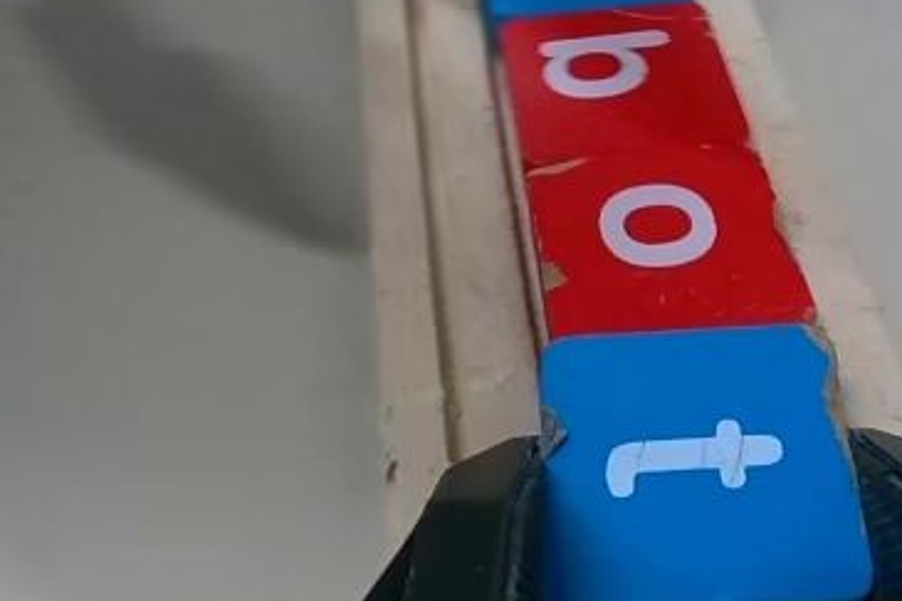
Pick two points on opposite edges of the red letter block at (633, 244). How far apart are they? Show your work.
Actual span ≈ 2.7 cm
Endpoints: (540, 252), (779, 233)
Span in the image = √((779 − 540)² + (252 − 233)²) = 240 px
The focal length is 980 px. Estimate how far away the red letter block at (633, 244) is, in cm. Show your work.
Depth = focal length × actual span ÷ span in the image = 980 × 2.7 ÷ 240 = 11.0 cm
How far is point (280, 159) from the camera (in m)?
0.132
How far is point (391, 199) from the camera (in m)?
0.123
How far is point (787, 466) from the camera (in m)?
0.089
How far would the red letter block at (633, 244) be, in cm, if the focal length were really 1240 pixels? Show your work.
Depth = focal length × actual span ÷ span in the image = 1240 × 2.7 ÷ 240 = 13.9 cm
